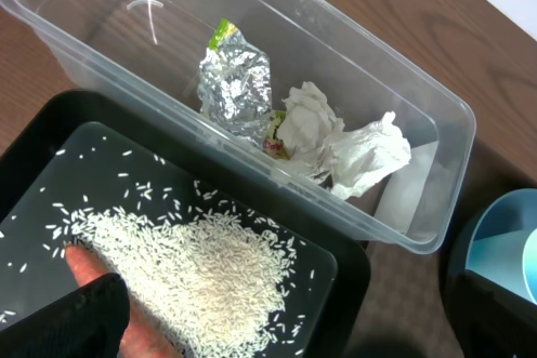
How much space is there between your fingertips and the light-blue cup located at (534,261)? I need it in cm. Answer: 32 cm
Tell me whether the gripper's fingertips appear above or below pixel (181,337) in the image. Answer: above
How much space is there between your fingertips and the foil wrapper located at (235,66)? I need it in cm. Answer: 23 cm
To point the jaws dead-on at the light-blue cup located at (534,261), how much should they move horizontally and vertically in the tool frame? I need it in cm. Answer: 23 cm to the right, 14 cm down
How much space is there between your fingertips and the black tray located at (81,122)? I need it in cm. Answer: 24 cm
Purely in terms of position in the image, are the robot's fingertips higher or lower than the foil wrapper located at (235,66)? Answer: lower
